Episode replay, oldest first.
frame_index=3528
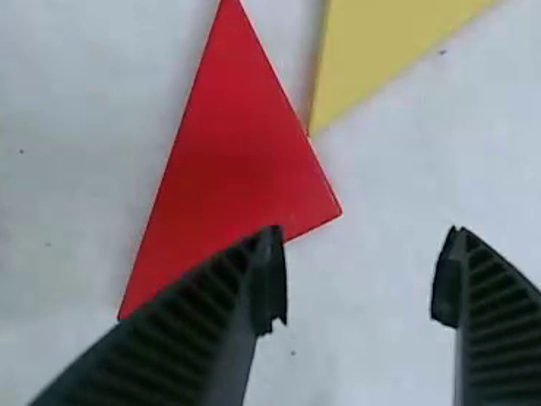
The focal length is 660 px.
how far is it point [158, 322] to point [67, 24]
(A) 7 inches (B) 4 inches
(B)
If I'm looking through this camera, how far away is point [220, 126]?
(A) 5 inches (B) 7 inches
(B)
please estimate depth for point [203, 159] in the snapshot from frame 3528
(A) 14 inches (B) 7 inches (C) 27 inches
(B)
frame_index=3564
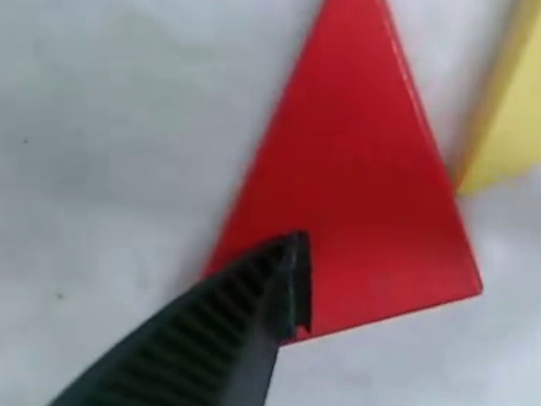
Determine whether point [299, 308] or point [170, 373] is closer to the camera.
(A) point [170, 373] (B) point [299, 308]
(A)
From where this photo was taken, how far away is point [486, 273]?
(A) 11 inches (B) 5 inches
(B)
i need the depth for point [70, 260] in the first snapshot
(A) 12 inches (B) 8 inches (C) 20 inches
(B)
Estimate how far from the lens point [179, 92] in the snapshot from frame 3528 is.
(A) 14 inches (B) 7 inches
(B)
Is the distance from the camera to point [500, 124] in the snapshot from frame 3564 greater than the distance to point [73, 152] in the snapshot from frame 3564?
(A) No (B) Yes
(A)
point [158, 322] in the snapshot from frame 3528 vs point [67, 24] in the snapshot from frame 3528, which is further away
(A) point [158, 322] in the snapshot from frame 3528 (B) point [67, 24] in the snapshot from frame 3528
(B)
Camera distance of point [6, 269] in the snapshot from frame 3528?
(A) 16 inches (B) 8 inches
(B)
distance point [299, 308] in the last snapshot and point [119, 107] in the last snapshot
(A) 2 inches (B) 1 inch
(A)
